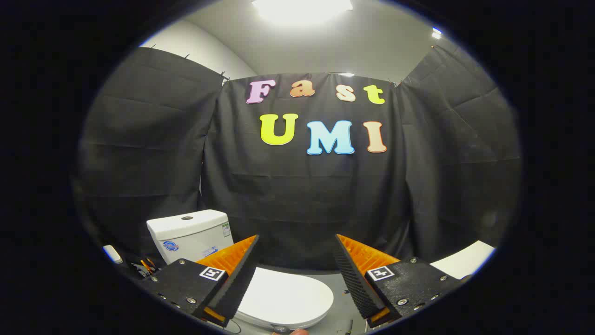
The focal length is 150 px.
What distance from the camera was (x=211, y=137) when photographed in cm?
114.6

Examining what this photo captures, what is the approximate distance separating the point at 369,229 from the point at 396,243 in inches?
11.70

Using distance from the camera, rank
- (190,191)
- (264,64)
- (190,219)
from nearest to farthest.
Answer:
1. (190,219)
2. (190,191)
3. (264,64)

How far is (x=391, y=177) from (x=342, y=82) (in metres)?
1.10

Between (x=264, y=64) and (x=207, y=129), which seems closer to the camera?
(x=207, y=129)

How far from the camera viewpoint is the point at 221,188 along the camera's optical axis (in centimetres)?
110.3

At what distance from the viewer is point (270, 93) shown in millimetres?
1201

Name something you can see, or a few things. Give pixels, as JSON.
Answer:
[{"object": "bright ceiling light", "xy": [302, 8]}]

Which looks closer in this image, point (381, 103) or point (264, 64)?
point (381, 103)

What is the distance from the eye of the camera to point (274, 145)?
115.0 cm

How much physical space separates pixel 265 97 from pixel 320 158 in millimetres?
820

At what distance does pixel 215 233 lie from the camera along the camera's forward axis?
0.49 metres

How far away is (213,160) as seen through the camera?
112.0 cm

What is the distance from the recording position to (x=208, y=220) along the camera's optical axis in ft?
1.56

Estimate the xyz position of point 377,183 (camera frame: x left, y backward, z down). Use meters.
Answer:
(-0.578, -1.035, 0.117)

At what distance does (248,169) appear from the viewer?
1.13 meters

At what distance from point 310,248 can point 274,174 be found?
75.9 centimetres

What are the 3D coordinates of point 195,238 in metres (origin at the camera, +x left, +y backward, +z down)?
(0.384, -0.377, 0.287)
